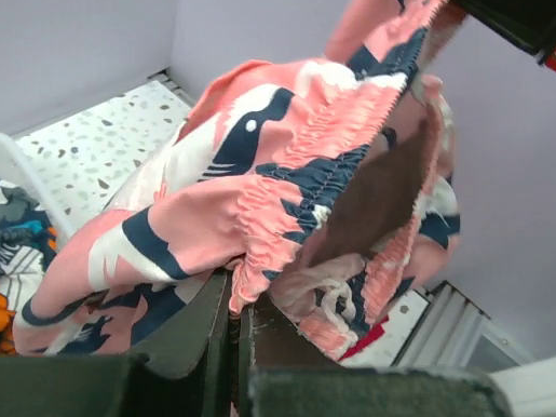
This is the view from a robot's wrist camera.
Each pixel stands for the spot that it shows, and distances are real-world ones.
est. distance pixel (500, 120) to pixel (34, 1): 685 millimeters
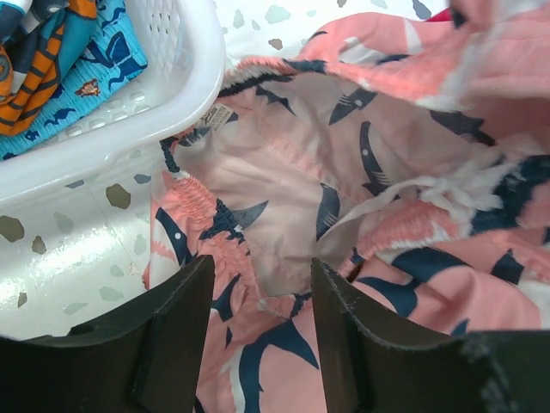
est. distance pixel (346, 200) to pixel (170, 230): 124 millimeters
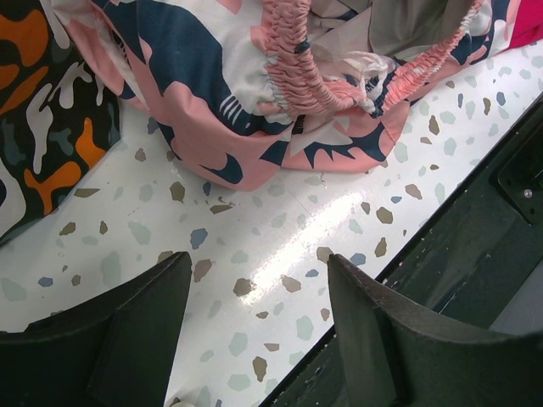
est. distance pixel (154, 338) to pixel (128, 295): 19 millimeters
